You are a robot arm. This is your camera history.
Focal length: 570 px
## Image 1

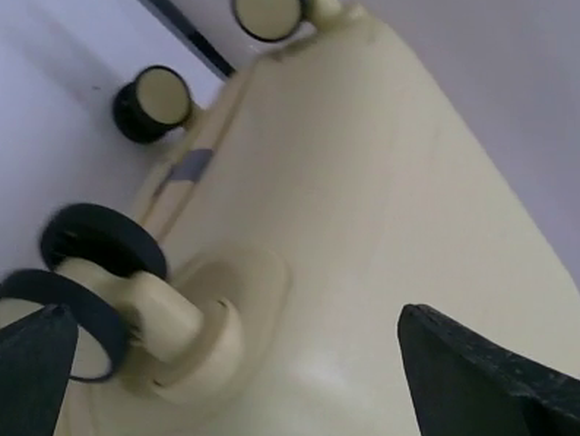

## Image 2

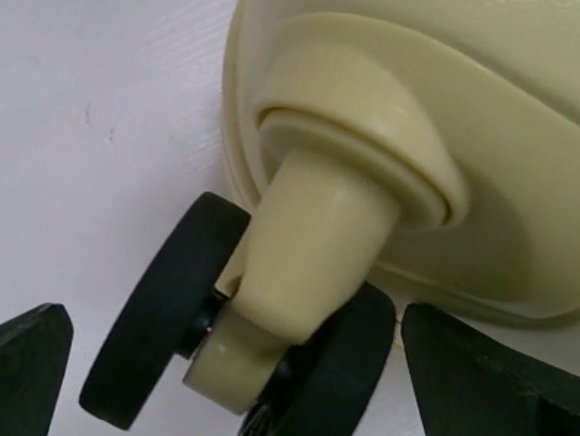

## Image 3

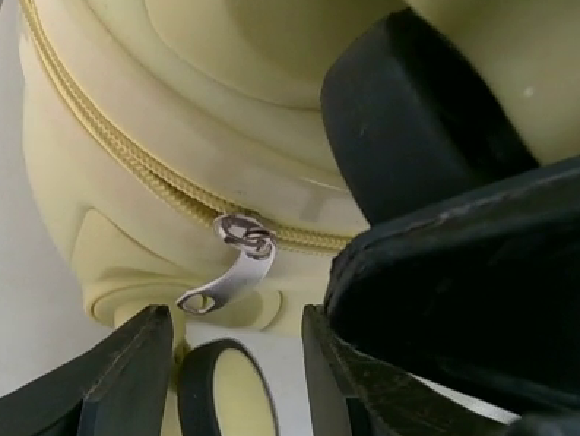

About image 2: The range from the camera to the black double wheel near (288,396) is 115 mm.
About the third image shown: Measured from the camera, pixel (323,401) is 99 mm away.
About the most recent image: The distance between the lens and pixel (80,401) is 79 mm.
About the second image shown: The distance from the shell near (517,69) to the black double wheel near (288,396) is 74 mm.
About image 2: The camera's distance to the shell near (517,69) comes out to 94 mm.
